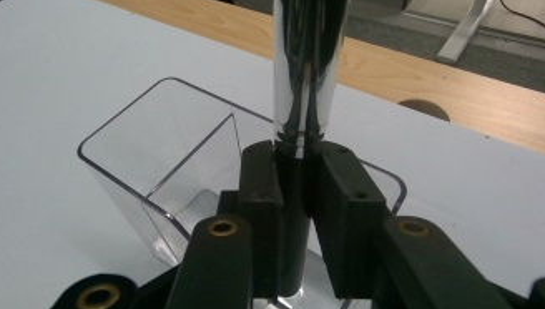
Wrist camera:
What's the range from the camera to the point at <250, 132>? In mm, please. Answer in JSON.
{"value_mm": 175}

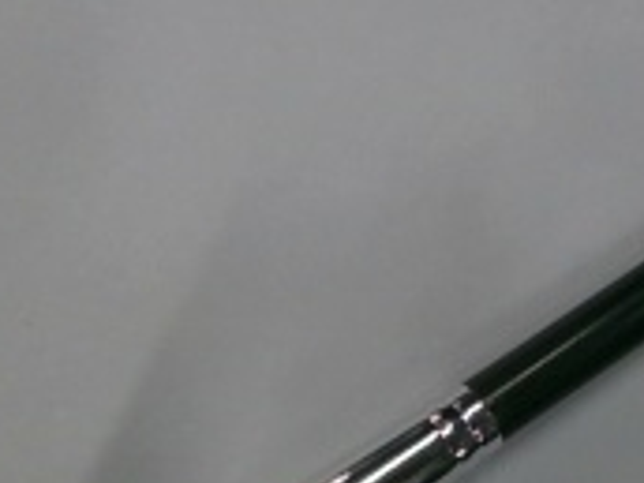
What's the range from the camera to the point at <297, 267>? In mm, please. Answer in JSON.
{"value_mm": 148}

